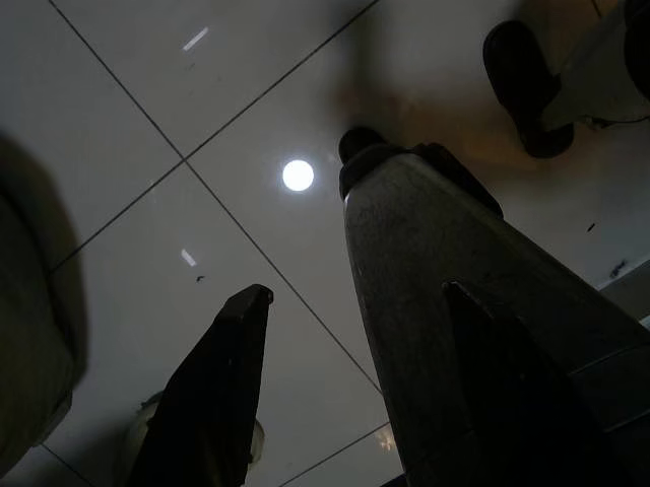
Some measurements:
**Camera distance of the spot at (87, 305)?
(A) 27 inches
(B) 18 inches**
(A) 27 inches

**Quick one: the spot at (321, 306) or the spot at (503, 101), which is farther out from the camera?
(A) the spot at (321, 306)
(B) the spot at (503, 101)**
(A) the spot at (321, 306)

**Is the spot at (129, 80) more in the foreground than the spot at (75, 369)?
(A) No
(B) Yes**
(B) Yes

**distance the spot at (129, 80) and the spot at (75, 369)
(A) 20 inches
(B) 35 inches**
(A) 20 inches

